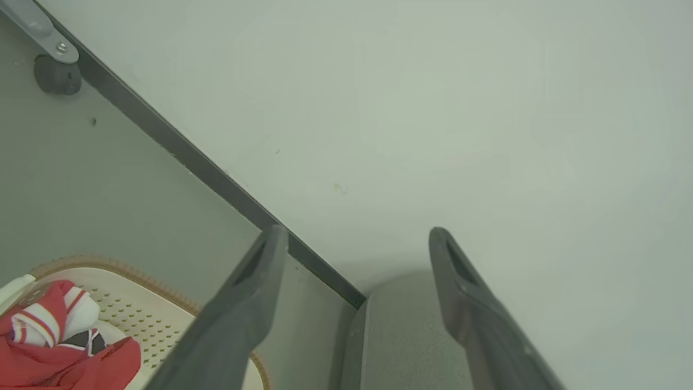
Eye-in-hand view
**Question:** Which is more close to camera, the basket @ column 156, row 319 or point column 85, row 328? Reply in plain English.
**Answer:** In this photo, of the basket @ column 156, row 319 and point column 85, row 328, the one closer to the camera is point column 85, row 328.

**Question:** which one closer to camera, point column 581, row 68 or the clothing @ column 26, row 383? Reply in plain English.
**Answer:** Of the two, point column 581, row 68 and the clothing @ column 26, row 383, the one nearest the camera is the clothing @ column 26, row 383.

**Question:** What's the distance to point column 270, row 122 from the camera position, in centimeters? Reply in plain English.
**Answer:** In camera coordinates, point column 270, row 122 has a depth of 62.5 centimetres.

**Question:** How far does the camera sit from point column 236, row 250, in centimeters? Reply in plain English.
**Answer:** By my estimate, point column 236, row 250 is 69.1 centimetres from the camera.

